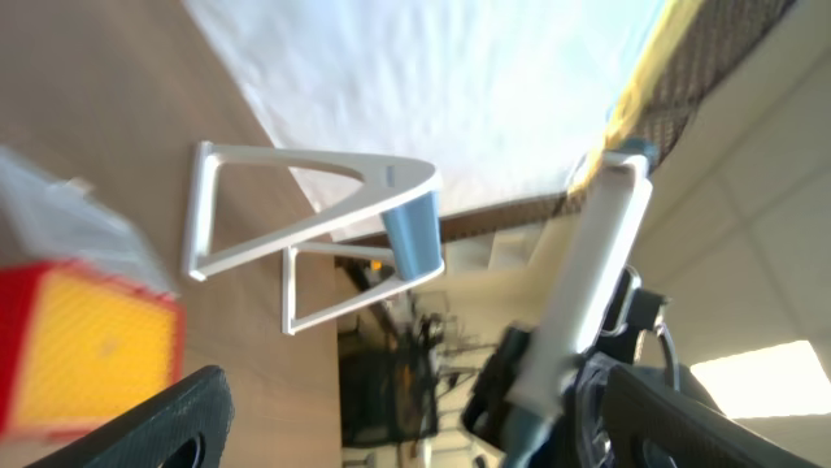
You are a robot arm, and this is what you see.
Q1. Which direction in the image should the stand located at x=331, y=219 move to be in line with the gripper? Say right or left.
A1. right

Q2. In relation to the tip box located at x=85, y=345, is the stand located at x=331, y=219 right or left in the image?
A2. right

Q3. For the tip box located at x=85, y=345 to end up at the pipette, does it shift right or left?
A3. right

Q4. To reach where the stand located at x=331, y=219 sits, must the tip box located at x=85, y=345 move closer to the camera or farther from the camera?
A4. farther

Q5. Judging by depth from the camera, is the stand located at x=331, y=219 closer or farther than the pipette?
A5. farther

